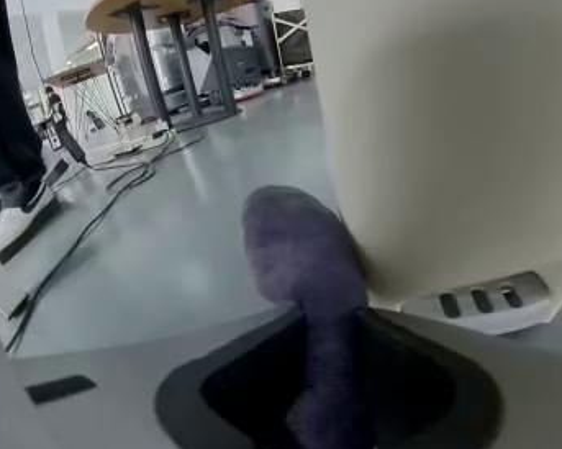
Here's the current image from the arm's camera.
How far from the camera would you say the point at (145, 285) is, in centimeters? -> 31
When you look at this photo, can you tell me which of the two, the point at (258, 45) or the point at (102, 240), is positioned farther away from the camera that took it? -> point at (258, 45)
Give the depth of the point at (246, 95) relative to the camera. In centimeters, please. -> 194
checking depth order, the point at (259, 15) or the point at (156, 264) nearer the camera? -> point at (156, 264)
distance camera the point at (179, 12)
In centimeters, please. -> 119
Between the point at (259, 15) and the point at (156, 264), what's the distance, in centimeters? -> 278
